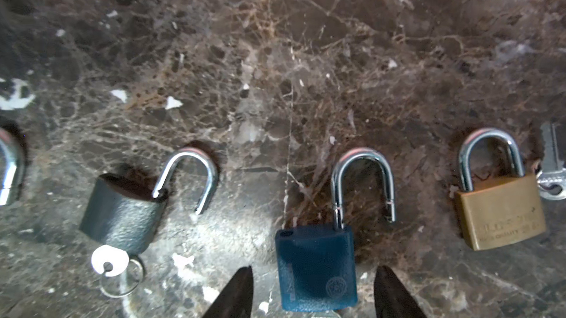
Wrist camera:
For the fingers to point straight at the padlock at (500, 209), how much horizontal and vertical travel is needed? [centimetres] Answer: 8.9 cm right, then 1.4 cm up
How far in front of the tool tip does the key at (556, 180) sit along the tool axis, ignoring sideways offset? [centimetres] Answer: around 3.1 cm
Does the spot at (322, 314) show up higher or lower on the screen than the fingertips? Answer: lower
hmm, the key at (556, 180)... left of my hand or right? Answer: right
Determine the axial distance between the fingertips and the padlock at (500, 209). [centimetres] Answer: around 2.2 cm
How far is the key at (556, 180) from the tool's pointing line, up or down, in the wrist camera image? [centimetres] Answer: 2.3 cm up
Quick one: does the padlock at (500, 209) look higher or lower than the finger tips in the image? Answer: higher
